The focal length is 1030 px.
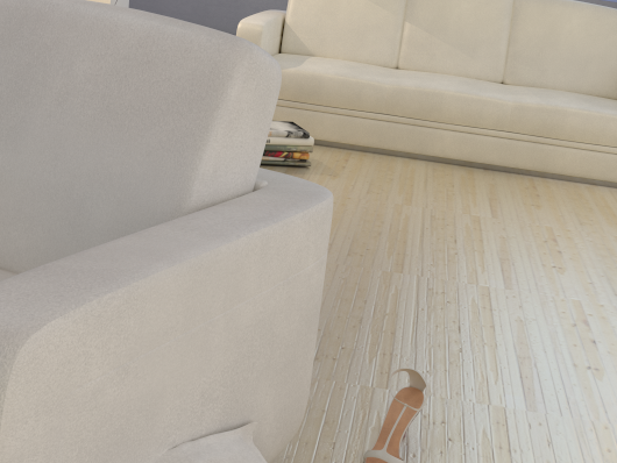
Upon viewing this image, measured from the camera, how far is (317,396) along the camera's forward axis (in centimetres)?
241

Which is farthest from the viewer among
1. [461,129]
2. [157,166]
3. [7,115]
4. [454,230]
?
[461,129]

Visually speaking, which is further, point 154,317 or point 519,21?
point 519,21

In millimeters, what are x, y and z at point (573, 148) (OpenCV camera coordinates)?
(1297, -406, 4982)

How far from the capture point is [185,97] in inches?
68.6

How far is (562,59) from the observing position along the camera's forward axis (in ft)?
17.7

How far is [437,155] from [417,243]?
1.46m

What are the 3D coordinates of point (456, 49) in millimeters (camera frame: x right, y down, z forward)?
(796, -977, 5461)

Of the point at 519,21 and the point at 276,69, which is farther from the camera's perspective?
the point at 519,21

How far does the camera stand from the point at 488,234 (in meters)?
3.93

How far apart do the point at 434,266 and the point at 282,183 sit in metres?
1.63

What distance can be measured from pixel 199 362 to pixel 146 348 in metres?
0.16

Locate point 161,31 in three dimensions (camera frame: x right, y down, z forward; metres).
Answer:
(-0.26, -0.35, 1.79)

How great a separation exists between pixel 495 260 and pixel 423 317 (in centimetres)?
72

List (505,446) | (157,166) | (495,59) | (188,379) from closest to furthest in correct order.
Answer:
(188,379) < (157,166) < (505,446) < (495,59)

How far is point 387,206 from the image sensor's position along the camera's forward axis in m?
4.15

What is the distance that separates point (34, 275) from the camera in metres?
1.32

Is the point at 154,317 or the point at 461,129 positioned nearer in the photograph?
the point at 154,317

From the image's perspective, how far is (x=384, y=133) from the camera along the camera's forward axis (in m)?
5.08

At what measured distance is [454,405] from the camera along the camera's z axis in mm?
2446

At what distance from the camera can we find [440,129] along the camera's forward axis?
16.5 feet

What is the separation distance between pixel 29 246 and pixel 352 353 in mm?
1078

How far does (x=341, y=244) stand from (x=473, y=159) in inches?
66.3
